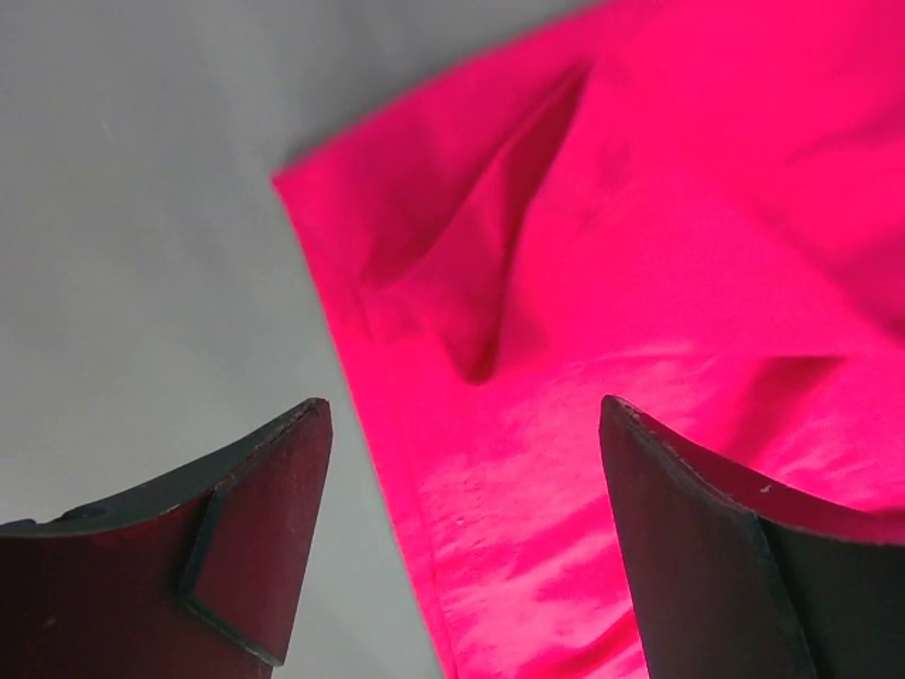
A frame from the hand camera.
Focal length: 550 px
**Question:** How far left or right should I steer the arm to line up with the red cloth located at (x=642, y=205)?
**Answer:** Roughly 47 mm to the right.

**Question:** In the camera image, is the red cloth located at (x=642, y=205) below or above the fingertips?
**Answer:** In the camera image, the red cloth located at (x=642, y=205) is above the fingertips.

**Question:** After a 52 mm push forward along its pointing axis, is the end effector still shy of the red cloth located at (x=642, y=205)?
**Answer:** No

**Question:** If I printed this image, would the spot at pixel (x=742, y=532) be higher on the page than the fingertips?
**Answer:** No.

